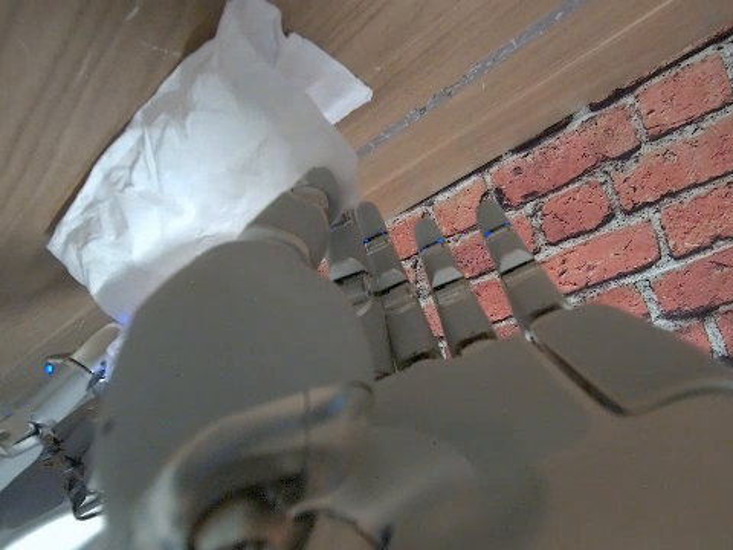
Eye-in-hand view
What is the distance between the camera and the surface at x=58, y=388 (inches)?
7.6 in from the camera.
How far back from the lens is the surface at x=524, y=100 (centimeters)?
The depth is 33.2 cm.
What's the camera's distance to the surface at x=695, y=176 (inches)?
It's about 15.6 in away.
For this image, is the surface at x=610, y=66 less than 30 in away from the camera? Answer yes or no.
yes
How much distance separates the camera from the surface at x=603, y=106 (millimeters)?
428 mm.
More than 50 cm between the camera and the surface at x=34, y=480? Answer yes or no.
no
